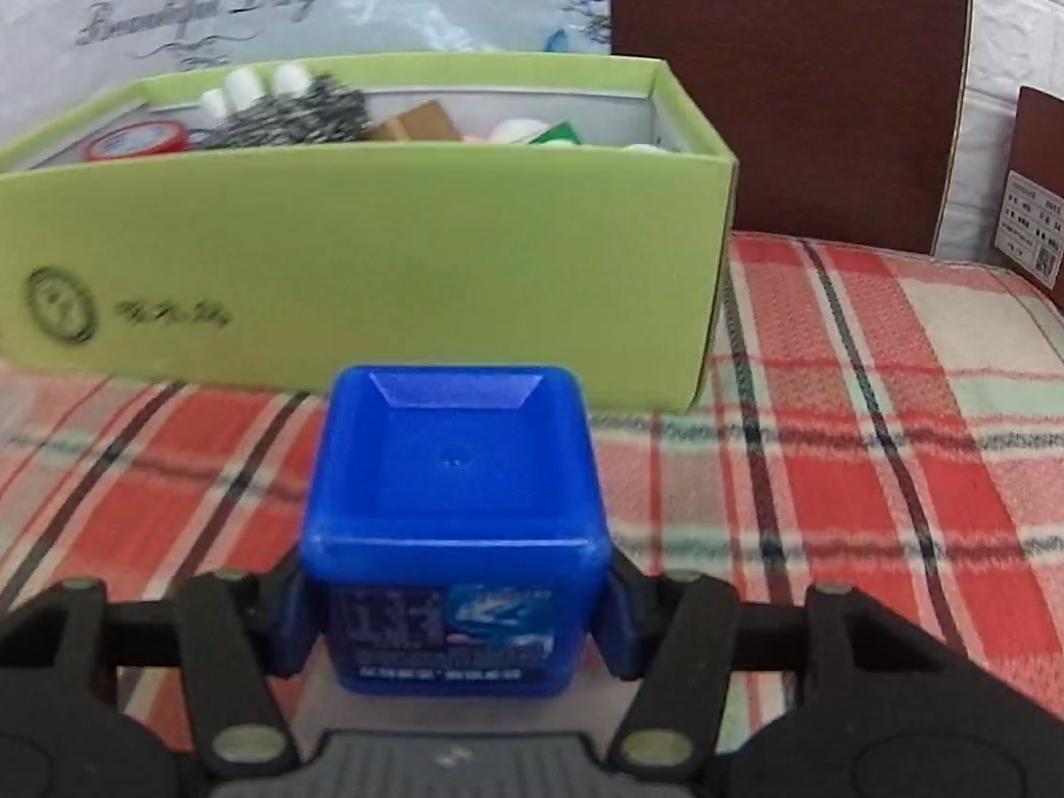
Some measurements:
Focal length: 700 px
Give me the width of the blue cube-shaped container, please. Use cm. A rough figure will do. Something like 5 cm.
Compare the blue cube-shaped container with the dark brown board: which one is closer to the camera? The blue cube-shaped container is closer to the camera.
